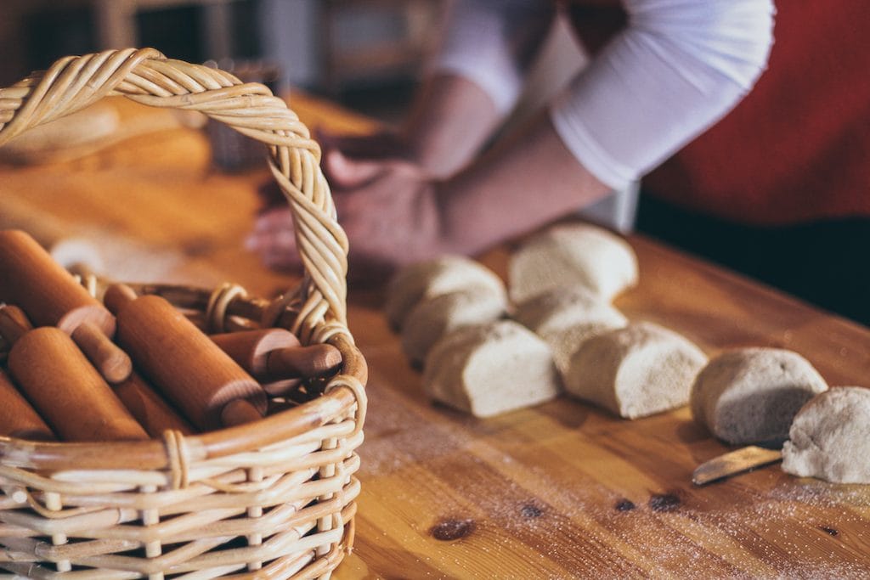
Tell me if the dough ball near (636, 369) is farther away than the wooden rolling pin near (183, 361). Yes.
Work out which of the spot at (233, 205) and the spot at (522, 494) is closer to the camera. The spot at (522, 494).
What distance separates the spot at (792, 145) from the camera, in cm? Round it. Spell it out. One hundred forty-one centimetres.
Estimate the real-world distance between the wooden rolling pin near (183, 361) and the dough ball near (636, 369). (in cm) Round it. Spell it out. Forty-two centimetres.
